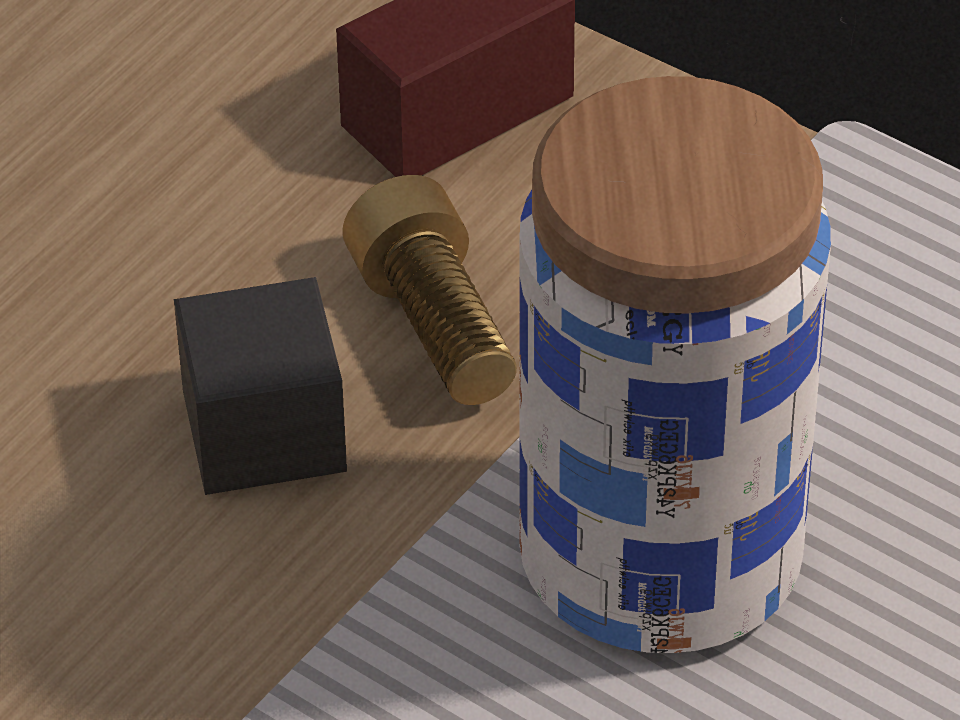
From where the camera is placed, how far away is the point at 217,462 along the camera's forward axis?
36.78 inches

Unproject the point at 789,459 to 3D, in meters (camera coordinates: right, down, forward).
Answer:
(0.074, 0.024, 0.864)

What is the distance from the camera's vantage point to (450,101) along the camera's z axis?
1.011 metres

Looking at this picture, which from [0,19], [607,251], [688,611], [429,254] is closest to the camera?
[607,251]

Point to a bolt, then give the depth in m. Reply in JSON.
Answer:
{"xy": [430, 281], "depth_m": 0.964}

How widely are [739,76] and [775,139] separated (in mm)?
1542

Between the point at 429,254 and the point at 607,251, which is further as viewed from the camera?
the point at 429,254

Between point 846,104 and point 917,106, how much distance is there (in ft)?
0.150

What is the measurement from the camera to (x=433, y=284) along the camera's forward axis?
0.962 meters

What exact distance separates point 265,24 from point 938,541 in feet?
0.891

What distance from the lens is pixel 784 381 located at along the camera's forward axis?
2.754 feet

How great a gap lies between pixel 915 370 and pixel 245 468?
182 millimetres

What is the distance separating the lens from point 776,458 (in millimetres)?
858

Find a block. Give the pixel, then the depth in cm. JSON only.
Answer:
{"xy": [450, 75], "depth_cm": 100.4}

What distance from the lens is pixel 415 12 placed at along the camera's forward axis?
1012mm

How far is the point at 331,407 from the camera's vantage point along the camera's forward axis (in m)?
0.928

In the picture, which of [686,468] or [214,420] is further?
[214,420]

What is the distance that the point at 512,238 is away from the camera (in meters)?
1.008

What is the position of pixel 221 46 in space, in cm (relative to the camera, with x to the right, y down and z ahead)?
(-7.6, -9.2, 106.3)
